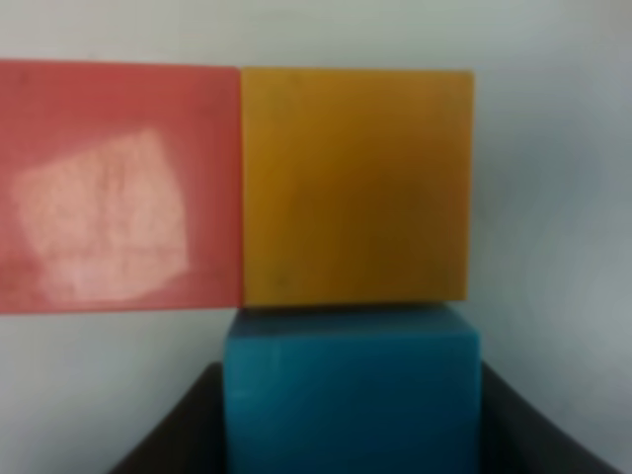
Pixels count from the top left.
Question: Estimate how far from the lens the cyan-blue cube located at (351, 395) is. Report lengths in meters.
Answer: 0.100 m

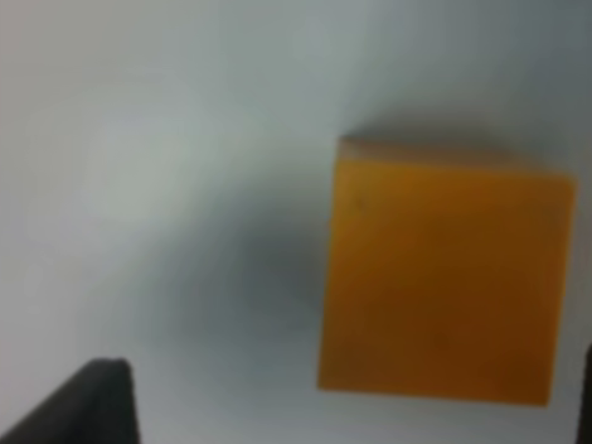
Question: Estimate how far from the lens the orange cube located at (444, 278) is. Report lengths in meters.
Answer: 0.128 m

